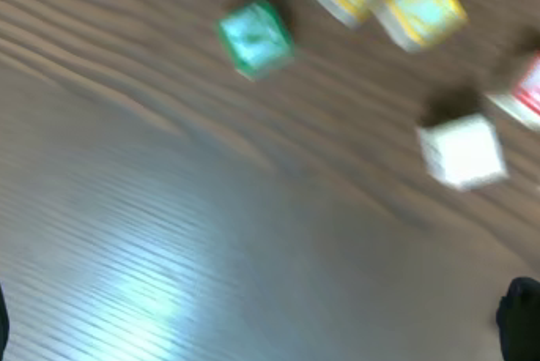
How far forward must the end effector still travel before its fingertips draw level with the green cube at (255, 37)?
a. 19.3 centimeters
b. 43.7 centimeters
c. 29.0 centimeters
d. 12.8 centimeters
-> a
